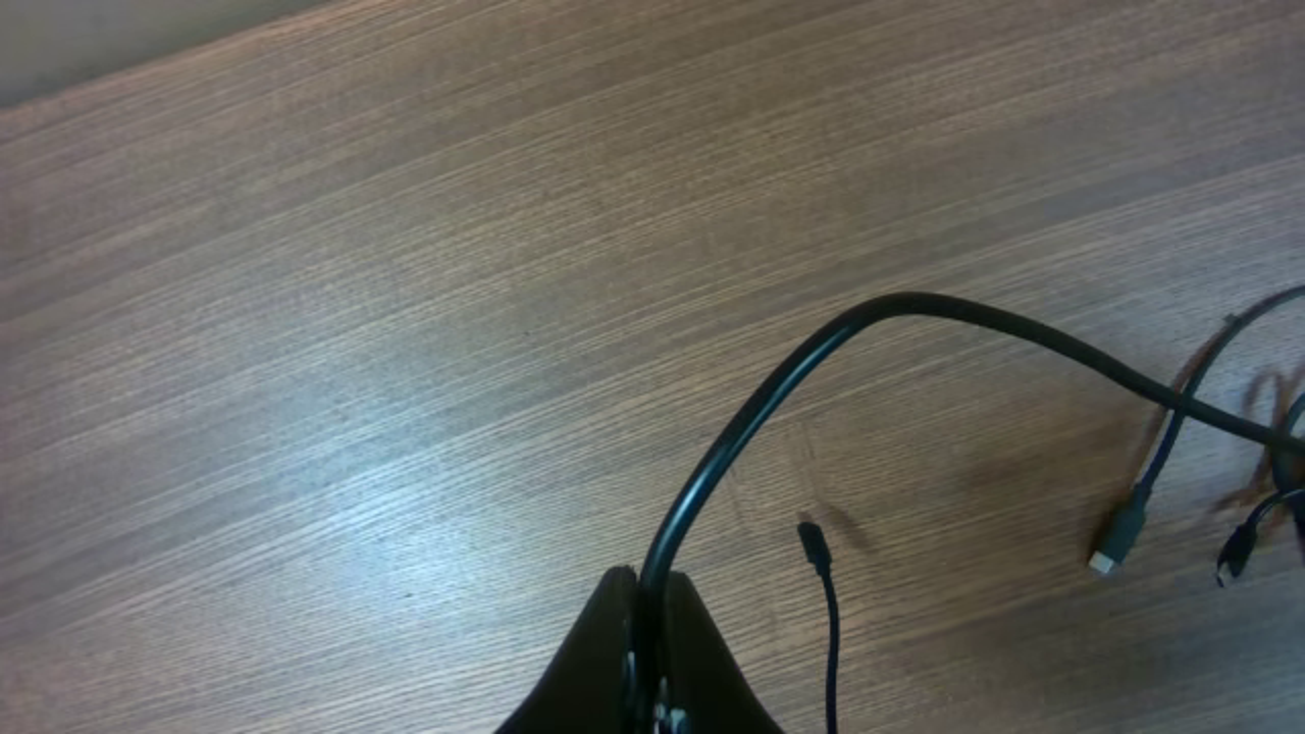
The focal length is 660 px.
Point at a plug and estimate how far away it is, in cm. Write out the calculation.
Location: (1122, 531)
Opposite edges: (1097, 569), (1146, 492)
Apparent size = sqrt((1146 - 1097)^2 + (569 - 492)^2) = 91 px
Real size: about 4.0 cm
Depth = focal length * real size / apparent size = 660 * 4.0 / 91 = 29.0 cm
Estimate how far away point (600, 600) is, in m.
0.081
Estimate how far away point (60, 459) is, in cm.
32.4
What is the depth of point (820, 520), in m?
0.291
